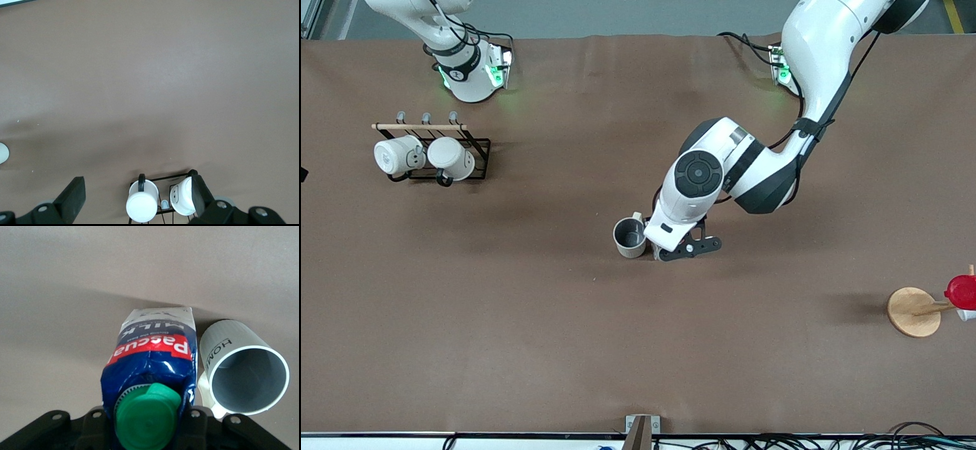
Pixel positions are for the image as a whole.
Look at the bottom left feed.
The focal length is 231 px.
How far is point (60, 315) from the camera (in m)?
0.305
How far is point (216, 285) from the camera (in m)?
0.298
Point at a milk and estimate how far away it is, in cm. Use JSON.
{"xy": [151, 369], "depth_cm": 11.6}
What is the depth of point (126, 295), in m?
0.299
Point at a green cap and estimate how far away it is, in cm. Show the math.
Location: (148, 418)
Edges: (114, 419), (177, 419)
Size in pixels = 177 − 114 = 63 px
Physical size ≈ 2.9 cm
Distance from the camera = focal length × physical size / size in pixels = 231 × 2.9 / 63 = 10.6 cm
